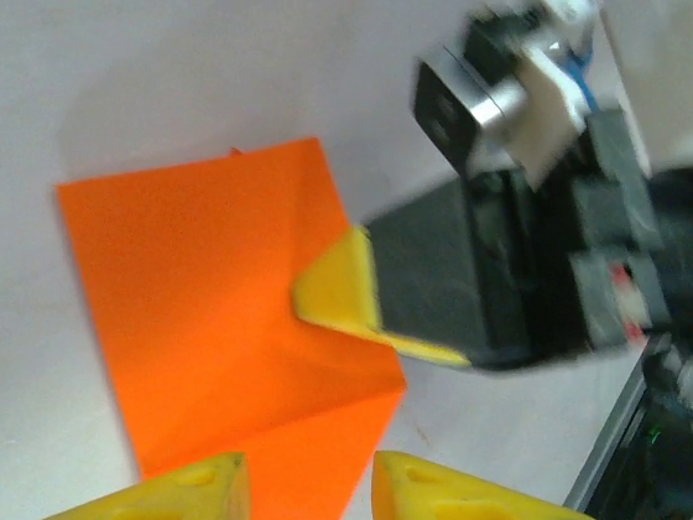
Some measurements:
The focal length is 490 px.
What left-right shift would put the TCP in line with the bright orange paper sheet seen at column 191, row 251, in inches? 1.7 in to the left.
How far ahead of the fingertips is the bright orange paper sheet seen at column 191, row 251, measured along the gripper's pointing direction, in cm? 9.7 cm ahead.
